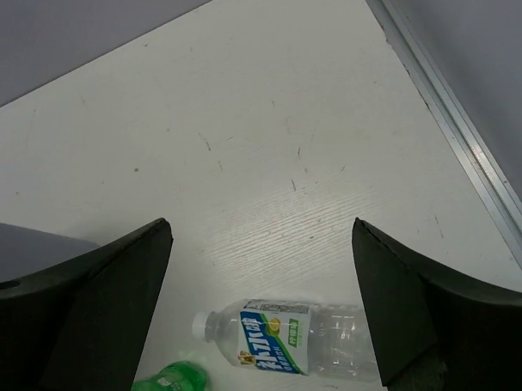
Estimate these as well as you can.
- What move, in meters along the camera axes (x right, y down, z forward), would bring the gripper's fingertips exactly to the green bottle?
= (-0.092, 0.181, 0.204)
